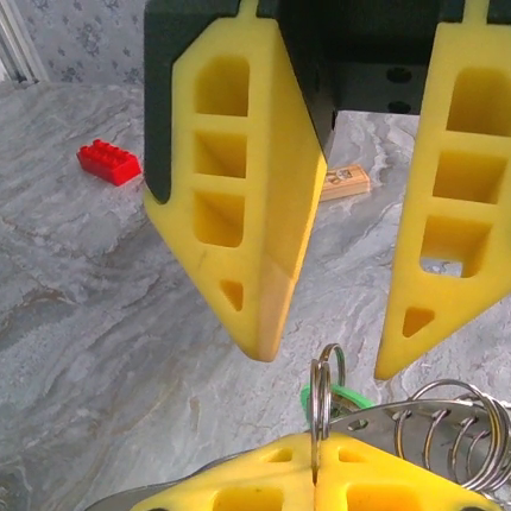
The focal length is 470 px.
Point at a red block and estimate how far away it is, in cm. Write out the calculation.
Location: (111, 163)
Endpoints: (101, 177), (116, 147)
Apparent span = sqrt((116 - 101)**2 + (177 - 147)**2) = 34 px
Actual span ~ 3.4 cm
Distance = focal length * actual span / apparent span = 470 * 3.4 / 34 = 47.0 cm
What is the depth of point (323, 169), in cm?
13.4
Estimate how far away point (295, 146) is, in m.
0.101
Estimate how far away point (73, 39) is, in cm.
72.1
